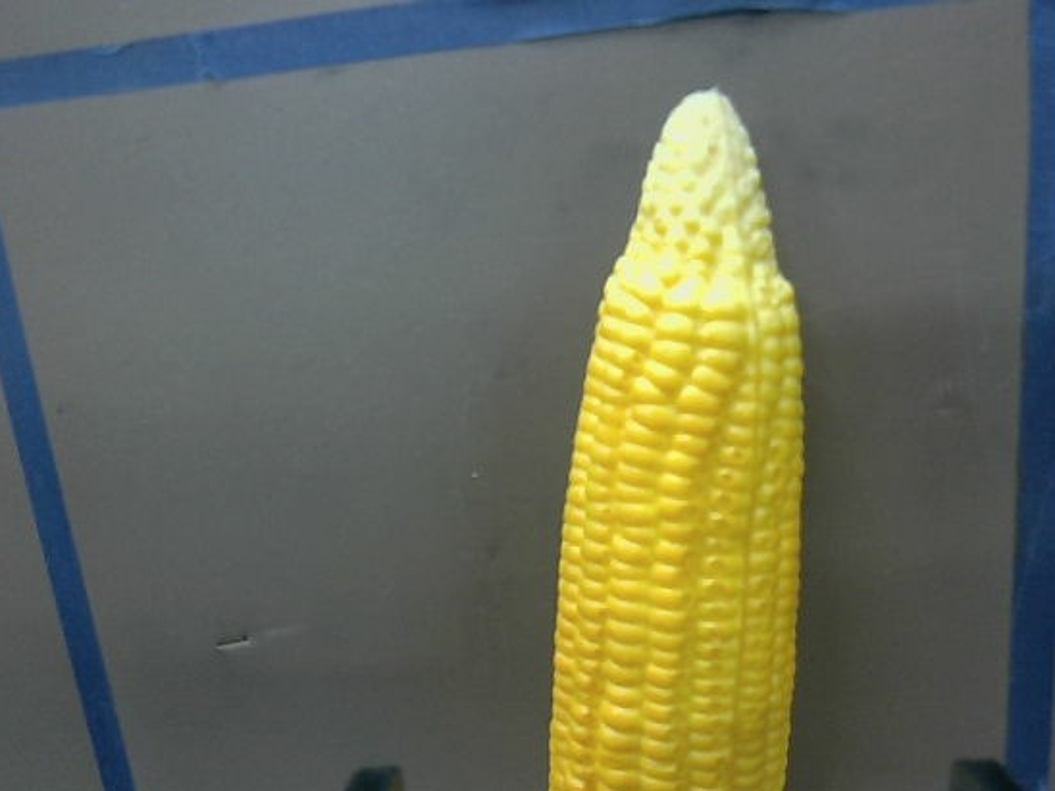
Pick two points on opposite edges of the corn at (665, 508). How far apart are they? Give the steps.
Real span ≈ 4.5 cm
Edge pixels: (567, 503), (802, 515)
Apparent span = sqrt((802 - 567)^2 + (515 - 503)^2) = 235 px
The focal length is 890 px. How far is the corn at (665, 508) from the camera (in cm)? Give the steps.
Distance = focal length * real span / apparent span = 890 * 4.5 / 235 = 17.0 cm
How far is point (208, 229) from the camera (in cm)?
20.2
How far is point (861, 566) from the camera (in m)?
0.199
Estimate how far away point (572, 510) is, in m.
0.172
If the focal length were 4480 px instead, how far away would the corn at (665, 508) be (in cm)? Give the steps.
Distance = focal length * real span / apparent span = 4480 * 4.5 / 235 = 85.8 cm
